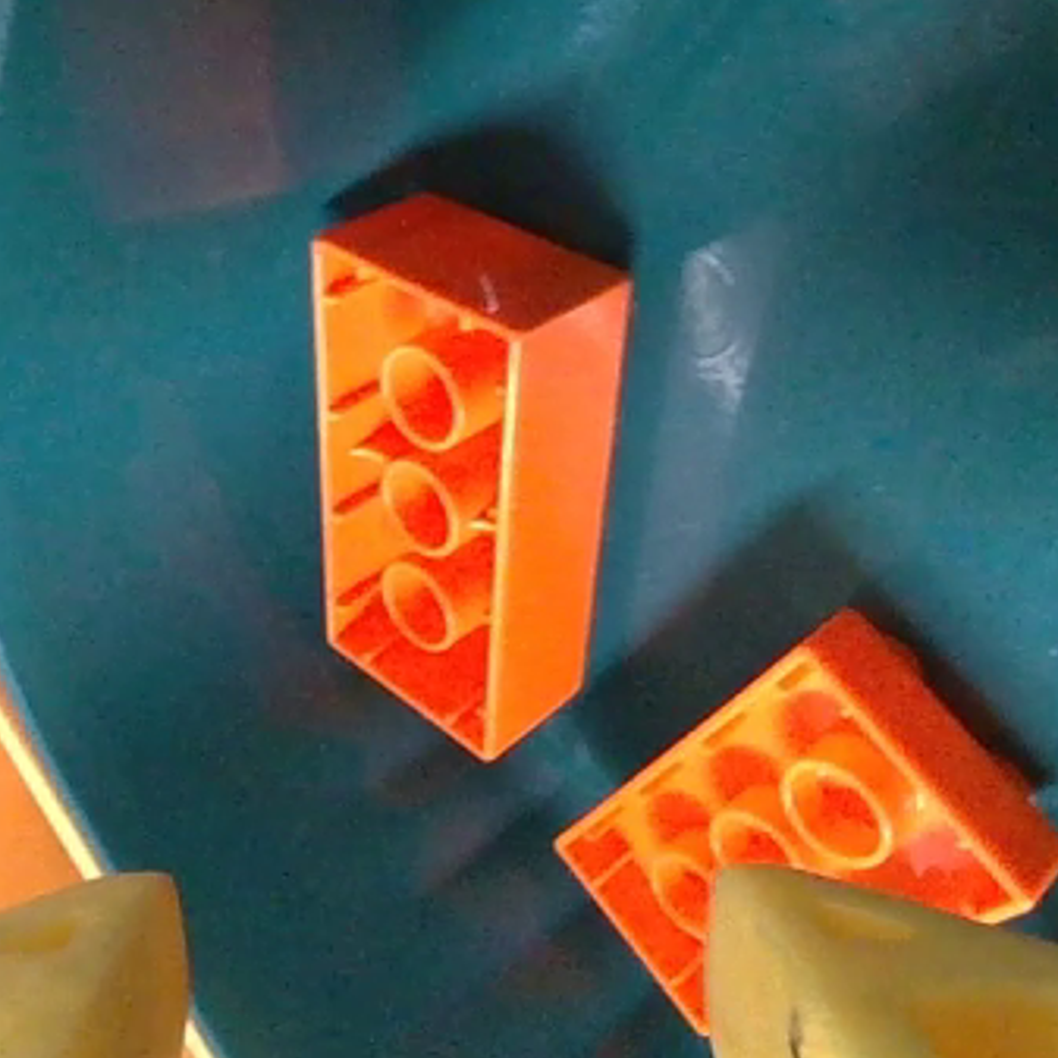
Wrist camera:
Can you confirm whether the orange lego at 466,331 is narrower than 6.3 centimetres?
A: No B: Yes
B
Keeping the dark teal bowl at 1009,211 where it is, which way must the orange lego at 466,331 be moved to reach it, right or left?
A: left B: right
B
